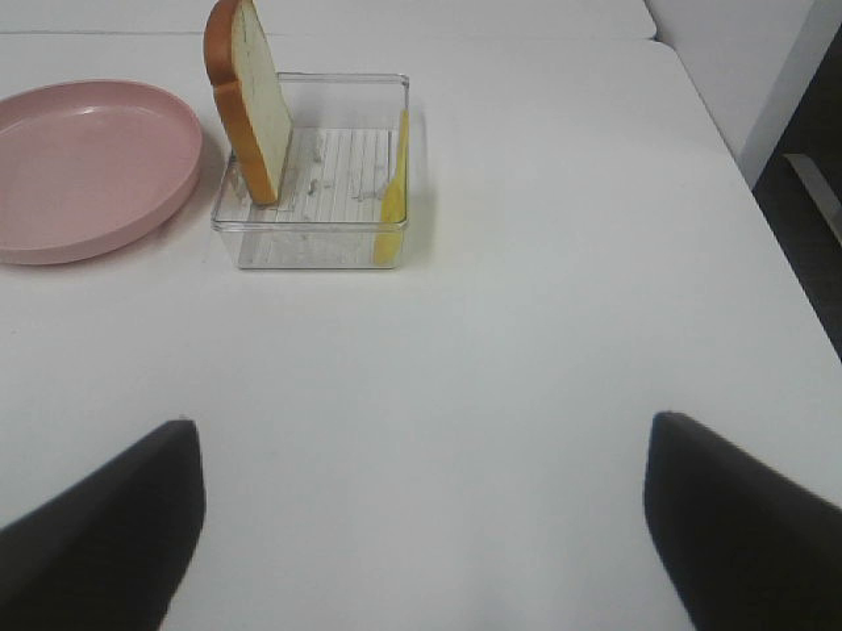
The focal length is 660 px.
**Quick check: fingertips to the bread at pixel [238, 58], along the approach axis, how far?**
0.369 metres

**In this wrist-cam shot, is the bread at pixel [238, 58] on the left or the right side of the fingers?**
Left

